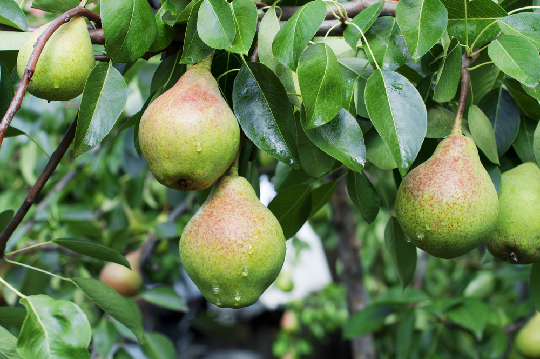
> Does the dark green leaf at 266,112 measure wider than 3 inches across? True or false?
False
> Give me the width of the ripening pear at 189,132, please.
~2.6 inches
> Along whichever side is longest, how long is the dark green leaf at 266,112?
~3.2 inches
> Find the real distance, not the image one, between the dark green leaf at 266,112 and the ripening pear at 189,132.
~2.5 inches
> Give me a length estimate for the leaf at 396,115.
~2.5 inches
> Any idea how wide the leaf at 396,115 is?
~1.4 inches
